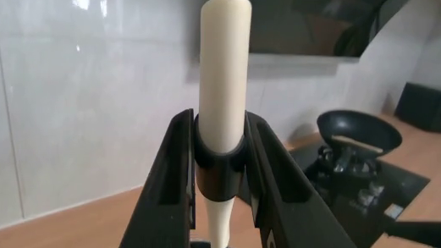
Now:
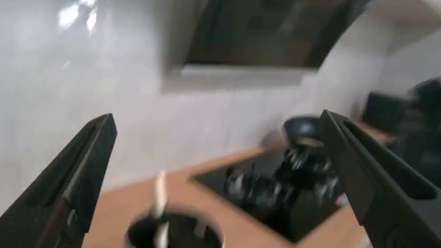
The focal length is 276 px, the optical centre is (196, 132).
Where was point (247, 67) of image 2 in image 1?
[284, 54]
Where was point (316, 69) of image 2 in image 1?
[358, 58]
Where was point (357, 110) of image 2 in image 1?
[390, 104]
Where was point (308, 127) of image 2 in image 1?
[344, 123]
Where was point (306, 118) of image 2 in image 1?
[342, 112]
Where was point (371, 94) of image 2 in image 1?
[407, 86]
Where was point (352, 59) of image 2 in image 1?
[391, 47]
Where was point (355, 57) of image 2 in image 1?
[394, 44]
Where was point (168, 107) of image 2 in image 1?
[193, 100]
